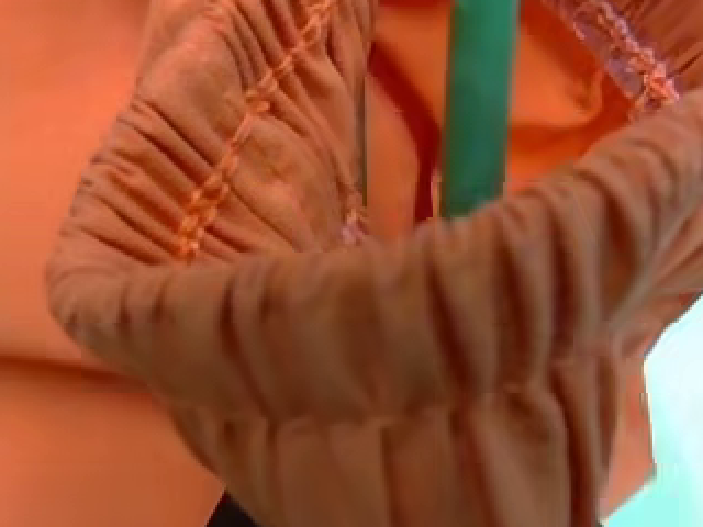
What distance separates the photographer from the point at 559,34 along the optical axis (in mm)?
104

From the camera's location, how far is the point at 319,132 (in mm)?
72

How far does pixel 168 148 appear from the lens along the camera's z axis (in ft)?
0.205

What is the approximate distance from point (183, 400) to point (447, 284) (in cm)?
2.1

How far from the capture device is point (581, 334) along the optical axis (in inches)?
2.38

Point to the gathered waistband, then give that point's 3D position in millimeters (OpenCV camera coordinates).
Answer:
(471, 330), at (8, 4, 57)

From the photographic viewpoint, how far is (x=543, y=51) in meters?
0.104

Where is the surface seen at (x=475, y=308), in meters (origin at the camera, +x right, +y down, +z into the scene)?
(0.008, 0.003, 0.056)

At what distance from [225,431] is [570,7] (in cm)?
6.7

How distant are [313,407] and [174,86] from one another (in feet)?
0.082

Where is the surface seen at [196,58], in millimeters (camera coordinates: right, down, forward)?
(-11, -15, 64)

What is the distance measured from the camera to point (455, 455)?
5.8cm

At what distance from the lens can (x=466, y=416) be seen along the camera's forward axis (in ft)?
0.191

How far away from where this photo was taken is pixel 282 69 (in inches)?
2.70
